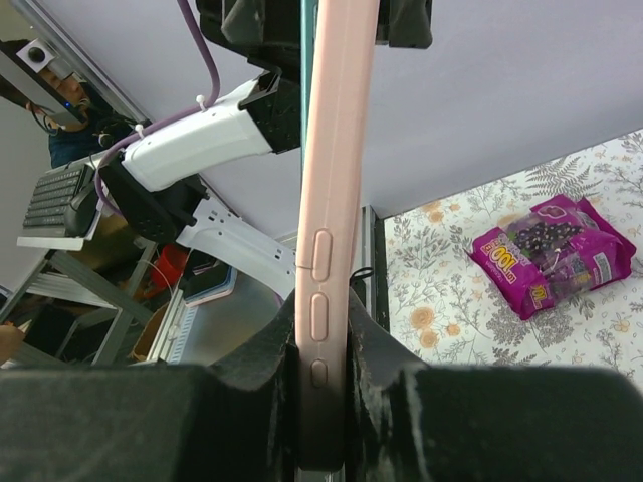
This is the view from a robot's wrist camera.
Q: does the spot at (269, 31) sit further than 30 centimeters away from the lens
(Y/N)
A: N
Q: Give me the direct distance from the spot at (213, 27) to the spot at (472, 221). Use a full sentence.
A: A string stretched from the spot at (213, 27) to the spot at (472, 221) would measure 54.3 centimeters.
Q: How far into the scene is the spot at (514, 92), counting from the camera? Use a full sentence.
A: In camera coordinates, the spot at (514, 92) has a depth of 67.3 centimeters.
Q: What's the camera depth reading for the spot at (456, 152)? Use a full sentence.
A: The depth of the spot at (456, 152) is 76.6 centimeters.
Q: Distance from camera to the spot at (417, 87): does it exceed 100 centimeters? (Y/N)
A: N
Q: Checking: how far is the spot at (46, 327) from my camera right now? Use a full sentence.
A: The depth of the spot at (46, 327) is 242.3 centimeters.
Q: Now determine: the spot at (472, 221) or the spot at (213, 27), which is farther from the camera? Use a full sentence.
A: Comparing the spot at (213, 27) and the spot at (472, 221), the more distant object is the spot at (472, 221).
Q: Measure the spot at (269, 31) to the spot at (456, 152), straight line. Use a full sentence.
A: The estimated distance from the spot at (456, 152) to the spot at (269, 31) is 62.3 centimeters.
